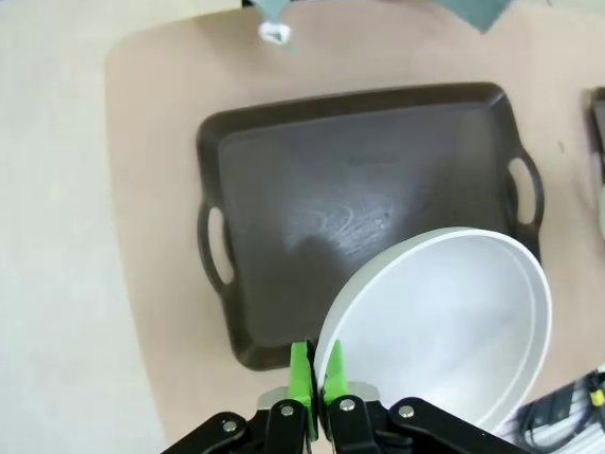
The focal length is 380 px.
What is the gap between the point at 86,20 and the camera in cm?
106.8

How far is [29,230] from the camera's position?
98.7 centimetres

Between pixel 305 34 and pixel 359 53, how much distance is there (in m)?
0.074

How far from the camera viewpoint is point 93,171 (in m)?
1.052

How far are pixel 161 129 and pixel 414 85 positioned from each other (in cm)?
32.2

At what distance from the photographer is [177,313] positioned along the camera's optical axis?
0.406m

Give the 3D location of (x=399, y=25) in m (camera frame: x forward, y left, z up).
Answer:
(0.471, -0.136, 0.278)

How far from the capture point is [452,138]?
1.573ft

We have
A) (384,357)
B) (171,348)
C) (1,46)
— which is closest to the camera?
(384,357)

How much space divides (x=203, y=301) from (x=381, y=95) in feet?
1.061

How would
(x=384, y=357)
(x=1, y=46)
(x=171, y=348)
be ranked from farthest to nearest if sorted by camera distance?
(x=1, y=46) > (x=171, y=348) > (x=384, y=357)

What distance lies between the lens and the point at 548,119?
20.53 inches

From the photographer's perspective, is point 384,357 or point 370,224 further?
point 370,224

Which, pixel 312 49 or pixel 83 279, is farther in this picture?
pixel 83 279

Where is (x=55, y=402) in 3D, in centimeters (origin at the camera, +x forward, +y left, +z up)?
(97.8, 80.3, -57.8)

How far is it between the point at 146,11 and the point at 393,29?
41.42 inches

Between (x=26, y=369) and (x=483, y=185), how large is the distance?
134.6cm

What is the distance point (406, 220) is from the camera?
1.512ft

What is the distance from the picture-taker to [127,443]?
1021 millimetres

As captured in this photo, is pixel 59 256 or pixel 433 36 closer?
pixel 433 36

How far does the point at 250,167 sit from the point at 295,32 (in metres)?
0.185

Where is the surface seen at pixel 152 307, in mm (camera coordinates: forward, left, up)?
(401, 167, -90)

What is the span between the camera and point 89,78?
1.065 metres
